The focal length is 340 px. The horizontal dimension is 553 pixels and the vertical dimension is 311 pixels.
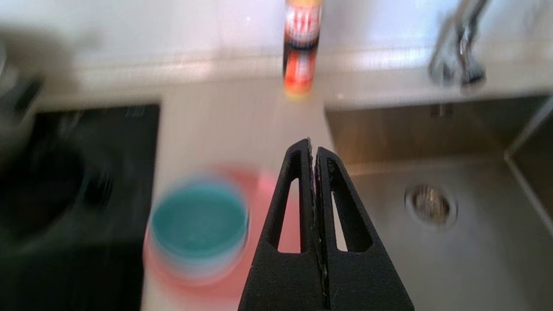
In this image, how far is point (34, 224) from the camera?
0.471 meters

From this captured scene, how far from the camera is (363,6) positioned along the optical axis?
0.591 metres

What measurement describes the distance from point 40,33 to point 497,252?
94.9 cm

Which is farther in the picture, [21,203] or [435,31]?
[435,31]

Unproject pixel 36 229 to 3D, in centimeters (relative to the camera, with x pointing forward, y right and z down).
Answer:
(46.7, -34.0, 10.4)

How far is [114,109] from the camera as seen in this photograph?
61.6 cm

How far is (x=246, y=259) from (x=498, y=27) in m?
0.641

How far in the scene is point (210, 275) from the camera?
1.379 feet

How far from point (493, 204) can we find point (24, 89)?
895mm

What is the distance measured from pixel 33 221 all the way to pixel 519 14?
0.897 meters

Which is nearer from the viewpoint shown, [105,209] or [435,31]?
[105,209]

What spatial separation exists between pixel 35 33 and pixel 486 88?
82.7 centimetres

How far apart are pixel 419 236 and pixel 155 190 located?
530 mm

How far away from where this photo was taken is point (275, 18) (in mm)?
599

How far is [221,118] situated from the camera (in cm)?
60.7

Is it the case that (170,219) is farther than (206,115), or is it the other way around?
(206,115)

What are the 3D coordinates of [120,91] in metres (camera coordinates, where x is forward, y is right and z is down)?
(0.647, -0.300, -0.124)

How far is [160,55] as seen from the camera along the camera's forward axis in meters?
0.630

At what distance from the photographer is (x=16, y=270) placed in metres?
0.430

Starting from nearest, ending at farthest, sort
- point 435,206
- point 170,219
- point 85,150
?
point 170,219, point 85,150, point 435,206

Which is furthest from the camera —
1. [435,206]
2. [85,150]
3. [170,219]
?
[435,206]

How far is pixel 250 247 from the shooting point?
1.480ft

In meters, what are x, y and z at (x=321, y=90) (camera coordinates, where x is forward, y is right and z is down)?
(0.653, 0.087, -0.126)
